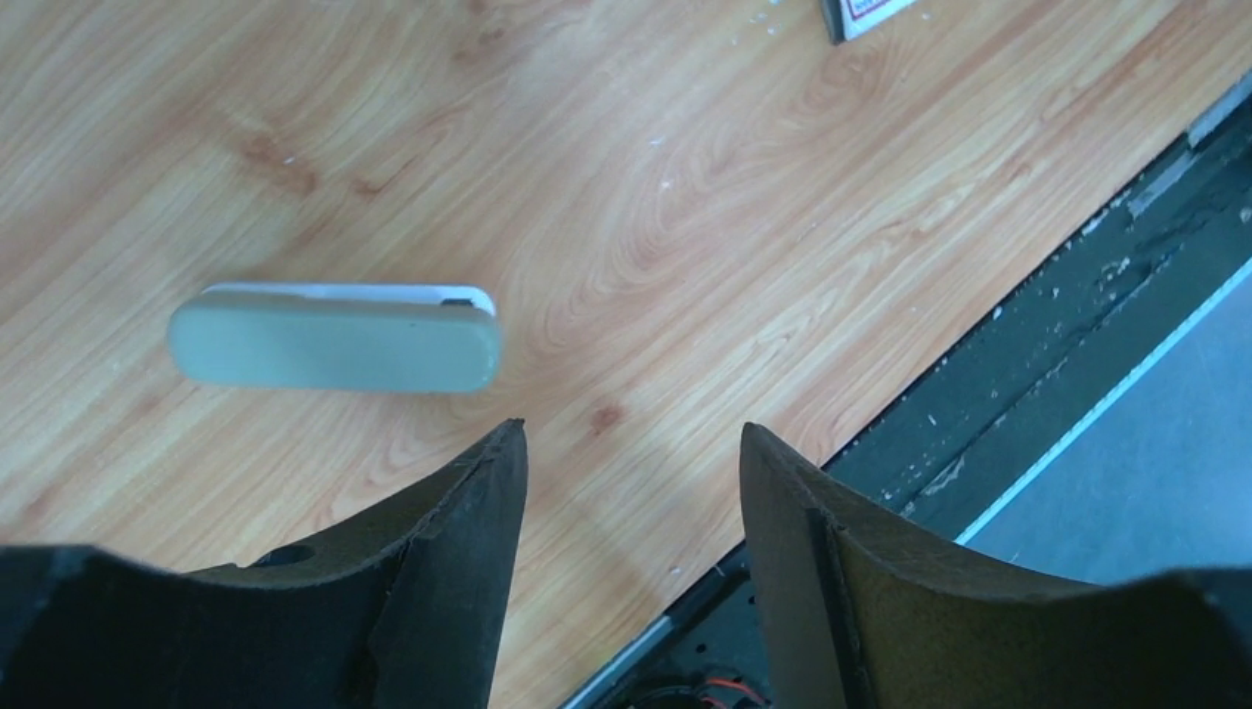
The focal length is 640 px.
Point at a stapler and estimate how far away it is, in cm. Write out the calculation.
Location: (335, 337)
Opposite edges: (167, 335), (501, 339)
Size in pixels = √((501 - 167)² + (339 - 335)²) = 334 px
True size ≈ 10.4 cm
Depth = focal length · true size / size in pixels = 640 · 10.4 / 334 = 19.9 cm
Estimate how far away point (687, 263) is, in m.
0.292
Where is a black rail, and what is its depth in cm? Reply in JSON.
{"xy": [1063, 296], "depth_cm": 37.8}
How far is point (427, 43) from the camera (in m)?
0.230
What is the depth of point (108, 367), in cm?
22.8
